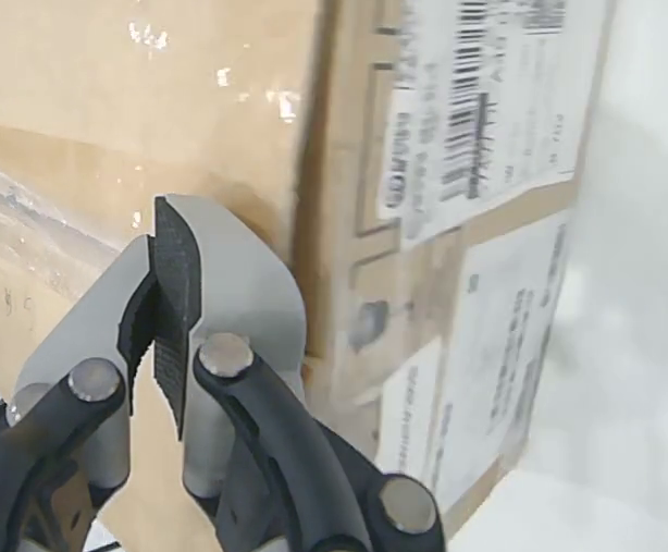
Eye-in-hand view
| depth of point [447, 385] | 18.5 centimetres. |
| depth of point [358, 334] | 13.7 centimetres. |
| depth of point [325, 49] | 10.8 centimetres. |
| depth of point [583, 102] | 20.7 centimetres. |
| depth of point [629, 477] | 25.3 centimetres. |
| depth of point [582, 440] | 26.0 centimetres. |
